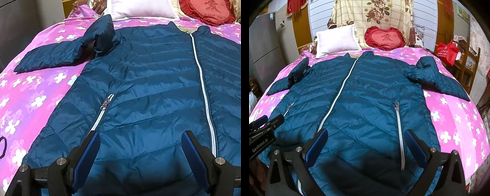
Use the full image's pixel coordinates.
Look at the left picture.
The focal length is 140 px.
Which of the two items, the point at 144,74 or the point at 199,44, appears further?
the point at 199,44

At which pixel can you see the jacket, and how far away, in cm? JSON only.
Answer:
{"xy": [152, 88], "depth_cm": 25.4}

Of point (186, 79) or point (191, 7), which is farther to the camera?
point (191, 7)

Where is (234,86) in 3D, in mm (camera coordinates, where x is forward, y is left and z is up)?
(231, -242, 24)

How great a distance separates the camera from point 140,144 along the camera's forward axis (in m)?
0.179

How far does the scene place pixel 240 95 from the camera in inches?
8.20

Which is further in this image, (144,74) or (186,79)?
(144,74)

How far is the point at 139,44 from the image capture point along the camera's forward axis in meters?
0.406

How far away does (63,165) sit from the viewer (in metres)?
0.073

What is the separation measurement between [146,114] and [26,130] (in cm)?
24.5

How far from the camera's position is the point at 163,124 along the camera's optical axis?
19.2 cm

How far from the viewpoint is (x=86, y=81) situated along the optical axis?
285 millimetres

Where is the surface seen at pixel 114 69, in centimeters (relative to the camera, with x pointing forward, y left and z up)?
(30.7, 1.4, 6.1)

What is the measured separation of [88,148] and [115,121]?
121 millimetres

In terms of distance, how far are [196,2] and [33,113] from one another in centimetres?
110.6

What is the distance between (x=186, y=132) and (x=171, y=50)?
0.325 metres

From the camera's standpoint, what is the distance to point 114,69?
308mm

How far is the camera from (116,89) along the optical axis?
0.891 ft
